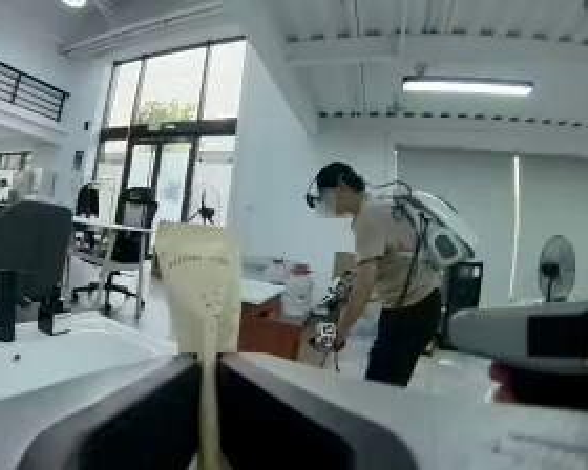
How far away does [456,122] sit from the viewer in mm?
4110

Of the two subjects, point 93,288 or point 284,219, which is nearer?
point 93,288

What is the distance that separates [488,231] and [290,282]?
2678 millimetres

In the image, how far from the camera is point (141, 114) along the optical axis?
5194 mm

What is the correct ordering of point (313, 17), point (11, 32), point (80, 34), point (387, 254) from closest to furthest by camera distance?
1. point (387, 254)
2. point (313, 17)
3. point (11, 32)
4. point (80, 34)

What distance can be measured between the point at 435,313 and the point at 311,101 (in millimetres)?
2969

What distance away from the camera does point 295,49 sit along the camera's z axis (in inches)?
99.46

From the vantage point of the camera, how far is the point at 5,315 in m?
0.507

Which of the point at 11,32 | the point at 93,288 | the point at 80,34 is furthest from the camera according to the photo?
the point at 80,34

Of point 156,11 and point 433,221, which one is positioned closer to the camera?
point 433,221

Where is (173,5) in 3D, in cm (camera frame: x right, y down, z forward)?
(-194.0, -413.5, 445.6)

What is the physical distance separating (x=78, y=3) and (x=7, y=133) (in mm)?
3061

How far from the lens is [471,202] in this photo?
4.208m

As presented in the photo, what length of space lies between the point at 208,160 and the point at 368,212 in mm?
4019

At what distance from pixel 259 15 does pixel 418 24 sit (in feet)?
4.193

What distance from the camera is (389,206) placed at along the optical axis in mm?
1529

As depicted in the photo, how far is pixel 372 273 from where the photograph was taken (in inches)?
58.61

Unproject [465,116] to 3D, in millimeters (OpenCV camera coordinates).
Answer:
(2321, -1471, 3997)

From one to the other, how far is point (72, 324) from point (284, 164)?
4016mm

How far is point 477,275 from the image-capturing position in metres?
3.837

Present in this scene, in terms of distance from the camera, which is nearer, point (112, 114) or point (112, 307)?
point (112, 307)

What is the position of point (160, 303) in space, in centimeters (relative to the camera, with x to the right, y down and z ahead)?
(-125.9, 69.8, 287.5)

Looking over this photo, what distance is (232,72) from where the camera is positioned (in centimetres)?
494.9
